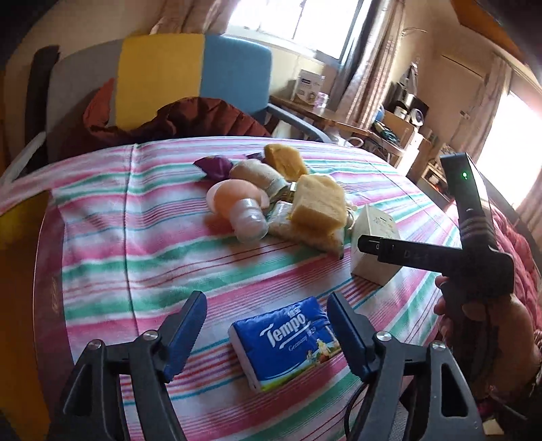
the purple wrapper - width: 4 centimeters.
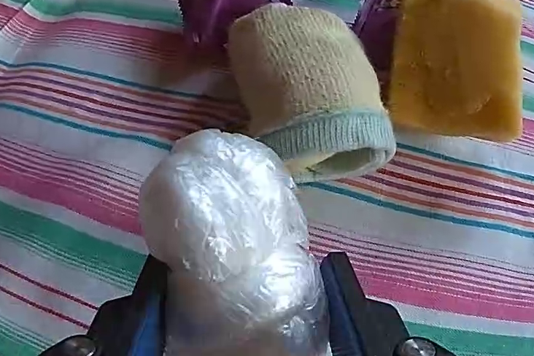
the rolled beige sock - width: 5 centimeters.
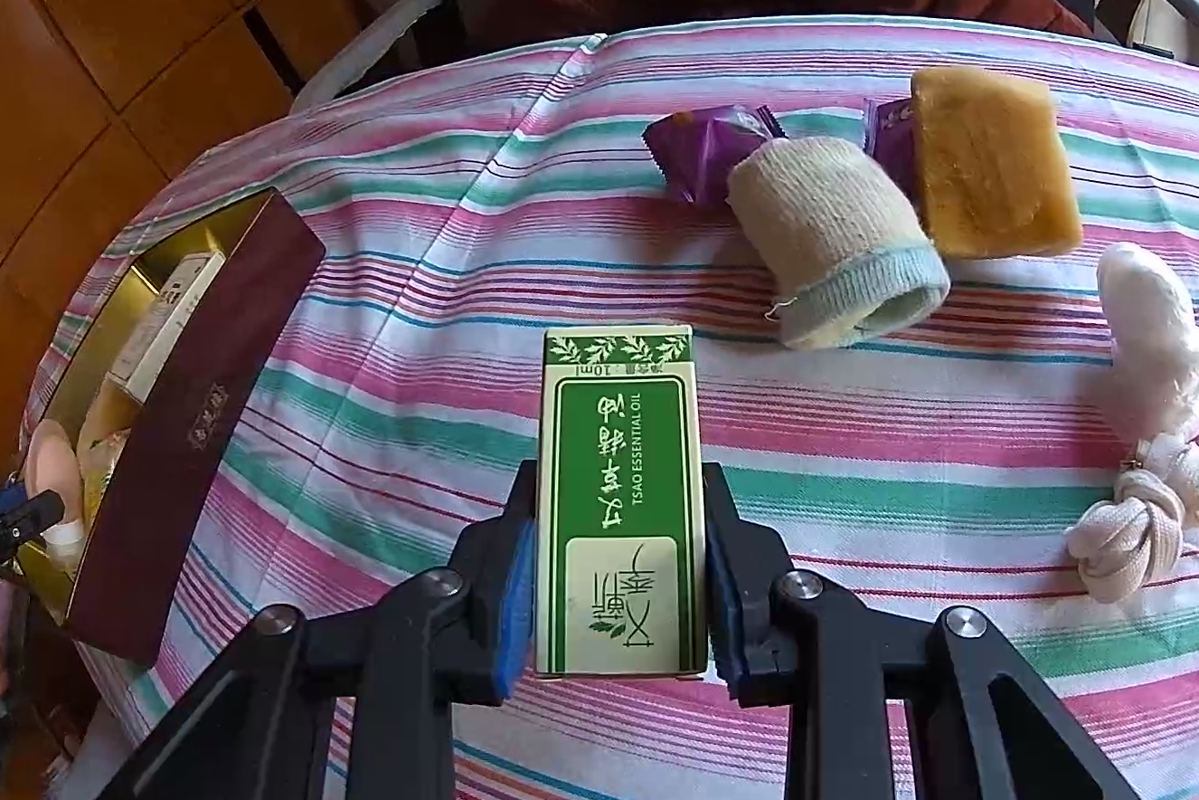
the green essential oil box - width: 3 centimeters.
